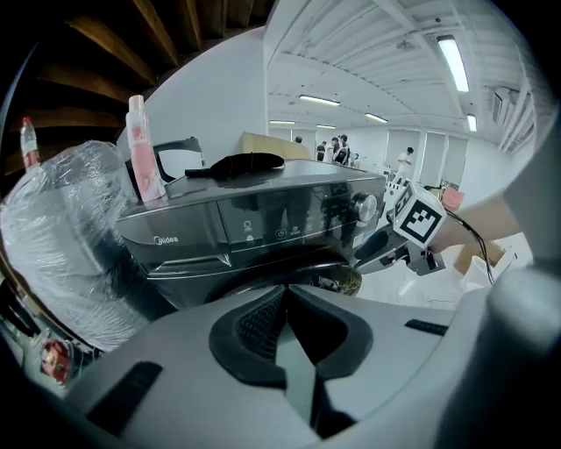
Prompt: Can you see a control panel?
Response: Yes.

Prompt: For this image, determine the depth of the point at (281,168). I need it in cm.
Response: 36.3

